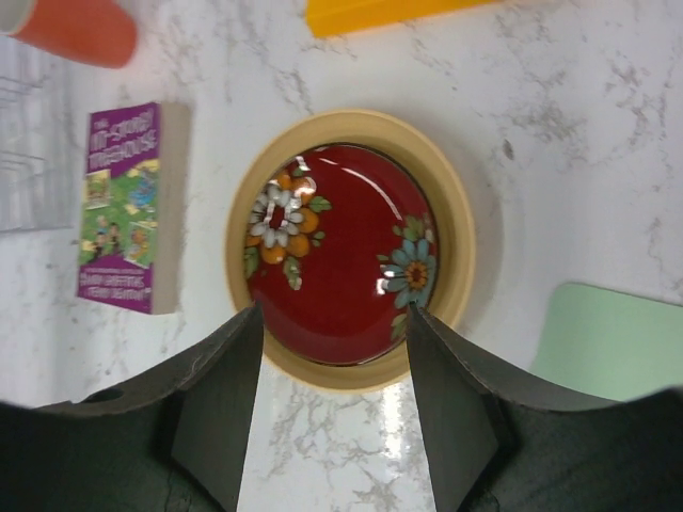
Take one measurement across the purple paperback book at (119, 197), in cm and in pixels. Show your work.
Actual span ≈ 19.4 cm
Edges: (115, 304), (124, 108)
Span in pixels = √((124 - 115)² + (304 - 108)²) = 196 px
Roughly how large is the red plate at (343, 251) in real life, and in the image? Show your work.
Actual span ≈ 15.6 cm
Edges: (340, 143), (340, 365)
Span in pixels = 365 - 143 = 222 px
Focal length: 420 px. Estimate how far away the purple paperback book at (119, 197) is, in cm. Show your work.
Depth = focal length · actual span / span in pixels = 420 · 19.4 / 196 = 41.6 cm
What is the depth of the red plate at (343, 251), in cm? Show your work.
Depth = focal length · actual span / span in pixels = 420 · 15.6 / 222 = 29.5 cm
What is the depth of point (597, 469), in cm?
4.5
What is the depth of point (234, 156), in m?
0.373
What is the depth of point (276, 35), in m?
0.353
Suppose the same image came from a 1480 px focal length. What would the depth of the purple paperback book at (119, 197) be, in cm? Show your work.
Depth = focal length · actual span / span in pixels = 1480 · 19.4 / 196 = 146.5 cm
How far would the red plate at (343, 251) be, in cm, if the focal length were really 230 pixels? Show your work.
Depth = focal length · actual span / span in pixels = 230 · 15.6 / 222 = 16.2 cm
